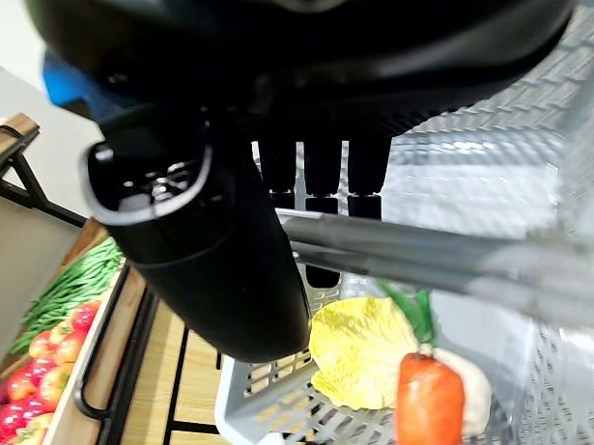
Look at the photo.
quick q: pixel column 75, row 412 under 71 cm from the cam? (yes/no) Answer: Yes
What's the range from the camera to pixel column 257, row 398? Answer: 27.3 cm
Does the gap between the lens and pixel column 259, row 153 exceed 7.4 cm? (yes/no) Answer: Yes
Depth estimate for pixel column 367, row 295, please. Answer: 33.9 cm
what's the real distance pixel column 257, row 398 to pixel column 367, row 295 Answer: 16.0 cm
